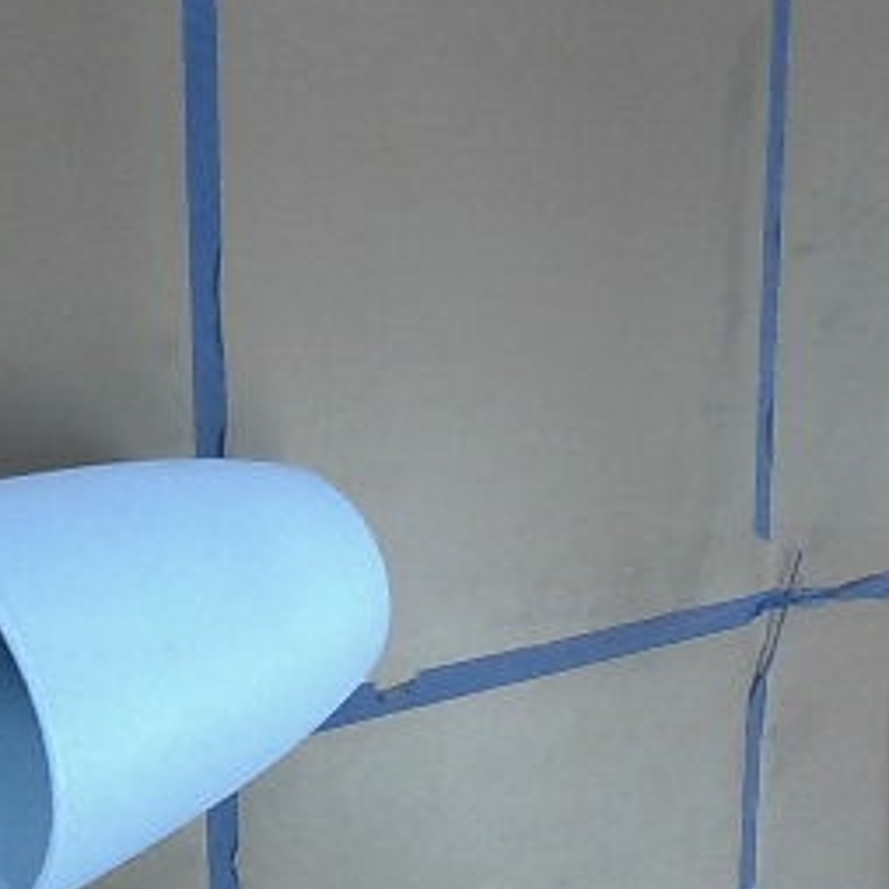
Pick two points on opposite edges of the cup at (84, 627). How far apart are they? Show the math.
Physical size ~ 7.1 cm
Edges: (57, 472), (125, 858)
Apparent size = sqrt((125 - 57)**2 + (858 - 472)**2) = 392 px
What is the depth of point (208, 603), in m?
0.295
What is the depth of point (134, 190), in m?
0.359
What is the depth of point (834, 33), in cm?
56.1
